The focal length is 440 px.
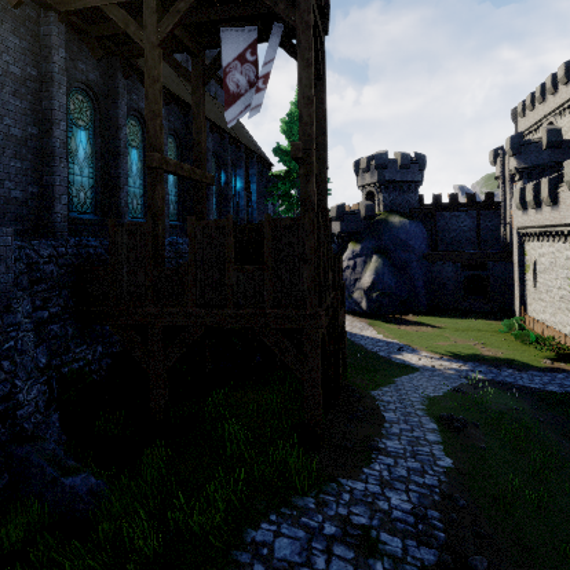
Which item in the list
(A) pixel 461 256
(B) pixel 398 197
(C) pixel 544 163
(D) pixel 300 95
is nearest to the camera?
(D) pixel 300 95

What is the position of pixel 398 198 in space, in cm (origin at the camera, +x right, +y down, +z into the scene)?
(1329, -1035, 5139)

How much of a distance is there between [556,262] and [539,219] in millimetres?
3522

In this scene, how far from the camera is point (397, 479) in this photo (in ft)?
30.8

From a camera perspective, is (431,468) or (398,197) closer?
(431,468)

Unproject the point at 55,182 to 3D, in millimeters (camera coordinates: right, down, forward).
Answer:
(-5907, -2669, 10904)

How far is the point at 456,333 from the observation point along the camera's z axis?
118 ft

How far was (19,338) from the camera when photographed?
8.94 m

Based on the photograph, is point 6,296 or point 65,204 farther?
point 65,204

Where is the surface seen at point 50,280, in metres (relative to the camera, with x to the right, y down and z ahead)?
(-5.64, -0.16, 10.44)

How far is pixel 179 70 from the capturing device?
42.8 ft

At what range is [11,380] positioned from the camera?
28.2 ft

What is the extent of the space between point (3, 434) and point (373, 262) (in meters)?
41.6

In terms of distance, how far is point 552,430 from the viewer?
1802cm

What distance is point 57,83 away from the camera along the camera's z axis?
421 inches

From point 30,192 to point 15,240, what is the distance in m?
1.51

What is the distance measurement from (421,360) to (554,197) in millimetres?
14046

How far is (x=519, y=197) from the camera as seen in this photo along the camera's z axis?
1390 inches

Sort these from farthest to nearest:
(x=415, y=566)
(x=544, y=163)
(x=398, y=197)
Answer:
(x=398, y=197)
(x=544, y=163)
(x=415, y=566)

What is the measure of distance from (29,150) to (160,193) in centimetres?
350

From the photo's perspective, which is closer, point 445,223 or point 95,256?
point 95,256

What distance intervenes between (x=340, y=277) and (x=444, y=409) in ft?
19.0

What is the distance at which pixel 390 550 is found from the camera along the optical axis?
24.4 ft
